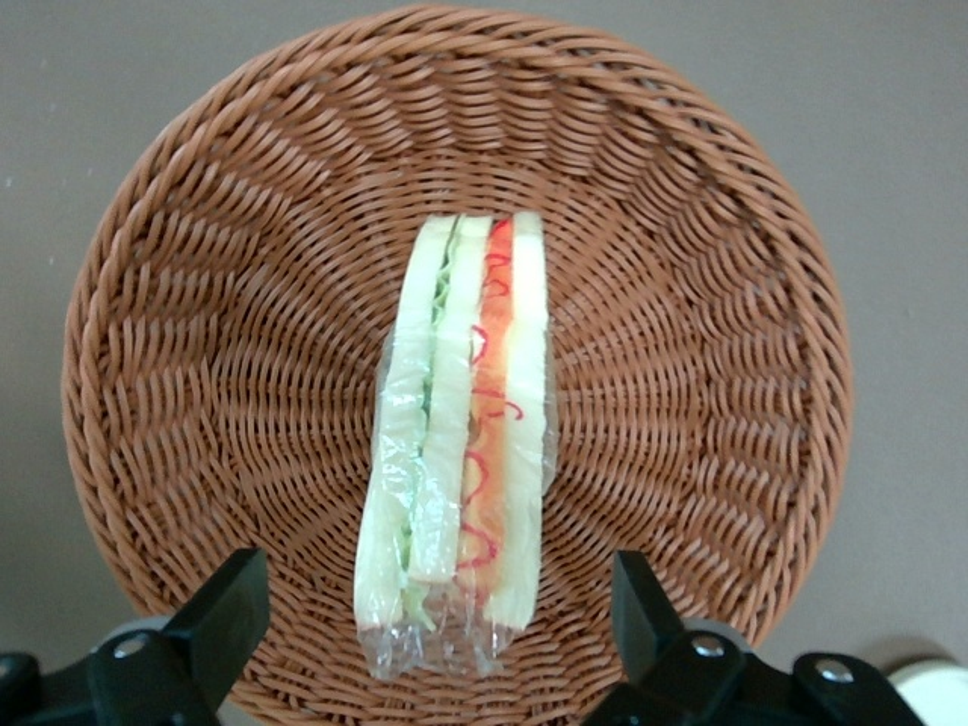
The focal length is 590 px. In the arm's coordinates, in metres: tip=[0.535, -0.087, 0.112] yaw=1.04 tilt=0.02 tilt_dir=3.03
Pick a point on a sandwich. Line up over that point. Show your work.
Sandwich: pixel (452, 439)
Going straight down, the gripper lands at: (444, 558)
Offset right in the picture: about 0.003 m
Offset up in the picture: about 0.031 m
Picture right, in the arm's axes = (cos(yaw), sin(yaw)) = (cos(1.04), sin(1.04)) = (0.506, 0.862)
Picture up, in the arm's axes = (-sin(yaw), cos(yaw)) = (-0.862, 0.506)
Move = offset right * picture right + offset up * picture up = 0.003 * (0.506, 0.862) + 0.031 * (-0.862, 0.506) = (-0.025, 0.018) m
New position = tip + move = (0.535, -0.087) + (-0.025, 0.018) = (0.510, -0.069) m
Distance to move = sqrt((-0.025)^2 + 0.018^2) = 0.031 m
Lined up before moving (within 0.02 m)? 0.031 >= 0.02, so no
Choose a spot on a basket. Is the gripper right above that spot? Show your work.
Basket: pixel (696, 301)
Going straight down, the gripper lands at: (444, 558)
Offset right in the picture: about 0.101 m
Offset up in the picture: about 0.067 m
Picture right, in the arm's axes = (cos(yaw), sin(yaw)) = (cos(1.04), sin(1.04)) = (0.506, 0.862)
Picture up, in the arm's axes = (-sin(yaw), cos(yaw)) = (-0.862, 0.506)
Move = offset right * picture right + offset up * picture up = 0.101 * (0.506, 0.862) + 0.067 * (-0.862, 0.506) = (-0.007, 0.121) m
New position = tip + move = (0.535, -0.087) + (-0.007, 0.121) = (0.528, 0.034) m
Distance to move = sqrt((-0.007)^2 + 0.121^2) = 0.121 m
Lined up (within 0.02 m)? 0.121 >= 0.02, so no
